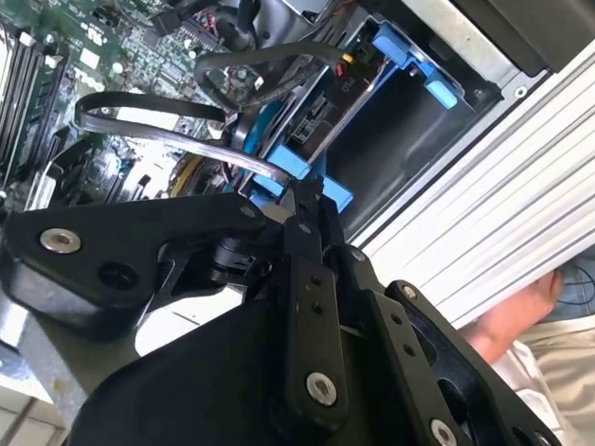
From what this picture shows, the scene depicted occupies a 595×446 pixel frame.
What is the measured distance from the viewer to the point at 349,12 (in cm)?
20.4

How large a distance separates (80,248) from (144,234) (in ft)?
0.046

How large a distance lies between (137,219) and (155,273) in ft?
0.056

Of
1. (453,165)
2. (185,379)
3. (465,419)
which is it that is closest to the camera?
(185,379)

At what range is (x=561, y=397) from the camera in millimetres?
574

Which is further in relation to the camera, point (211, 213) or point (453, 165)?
point (453, 165)

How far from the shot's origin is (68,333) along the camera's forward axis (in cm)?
6.5

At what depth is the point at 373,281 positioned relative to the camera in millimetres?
111

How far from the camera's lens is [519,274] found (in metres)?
0.435

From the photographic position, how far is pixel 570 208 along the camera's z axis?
1.250ft

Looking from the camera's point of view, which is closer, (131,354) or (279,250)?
(131,354)

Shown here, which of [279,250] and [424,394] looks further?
[279,250]

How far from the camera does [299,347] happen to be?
0.070 meters

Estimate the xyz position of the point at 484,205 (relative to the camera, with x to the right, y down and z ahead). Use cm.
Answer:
(19.3, -1.8, 38.5)

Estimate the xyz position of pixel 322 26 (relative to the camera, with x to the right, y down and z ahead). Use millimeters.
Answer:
(14, -111, 211)

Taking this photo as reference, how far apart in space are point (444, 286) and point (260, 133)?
1.073ft

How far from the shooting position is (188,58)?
0.984ft

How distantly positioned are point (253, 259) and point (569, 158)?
36.8 centimetres

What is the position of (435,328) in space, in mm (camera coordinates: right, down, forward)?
(38, 29, 102)

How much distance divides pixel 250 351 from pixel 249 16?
0.206 meters

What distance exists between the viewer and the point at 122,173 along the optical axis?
358mm

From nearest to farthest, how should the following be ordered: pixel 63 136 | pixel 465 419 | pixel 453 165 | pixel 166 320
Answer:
pixel 465 419 < pixel 453 165 < pixel 166 320 < pixel 63 136

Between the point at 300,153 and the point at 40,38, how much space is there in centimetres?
25.3
